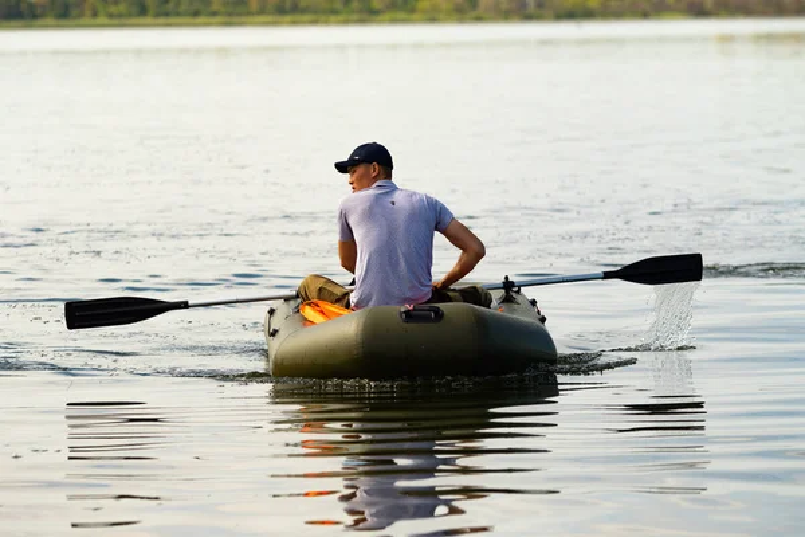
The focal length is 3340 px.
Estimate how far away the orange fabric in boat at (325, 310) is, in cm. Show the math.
Edge pixels: (304, 319), (349, 309)
Actual size ≈ 27.3 cm
Size in the image = √((349 - 304)² + (319 - 309)²) = 46 px
Distance from the camera = focal length · actual size / size in the image = 3340 · 27.3 / 46 = 1982.2 cm
